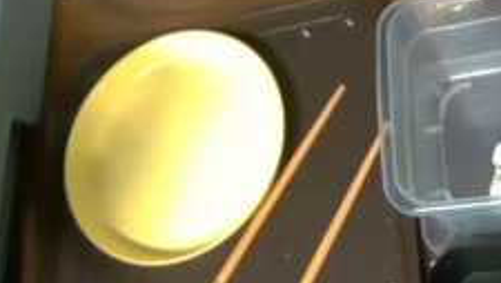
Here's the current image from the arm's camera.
**Question:** Planning a pinch grasp on the plate at (179, 123): how wide is it, in centimeters? Digits only.
**Answer:** 18.8

**Question:** how far away is the plate at (179, 123) from the camera in this shot
Use centimeters. Digits only.
**Answer:** 56.9

